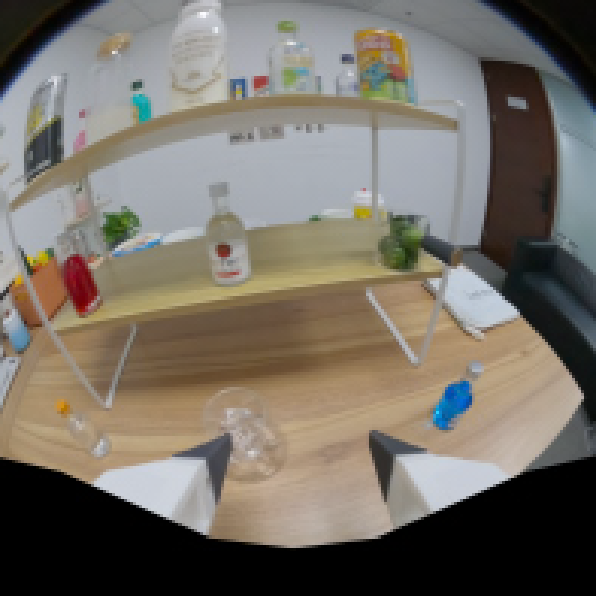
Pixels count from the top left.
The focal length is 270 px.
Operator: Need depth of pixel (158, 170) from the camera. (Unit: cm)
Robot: 164.4cm.
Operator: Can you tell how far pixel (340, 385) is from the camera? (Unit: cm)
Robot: 34.0cm.
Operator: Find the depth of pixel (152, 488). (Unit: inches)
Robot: 2.4in.
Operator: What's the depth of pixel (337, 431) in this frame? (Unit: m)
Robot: 0.282m.
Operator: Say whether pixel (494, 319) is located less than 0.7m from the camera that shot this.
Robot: Yep.
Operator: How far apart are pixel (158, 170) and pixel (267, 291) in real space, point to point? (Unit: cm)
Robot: 199.3cm.
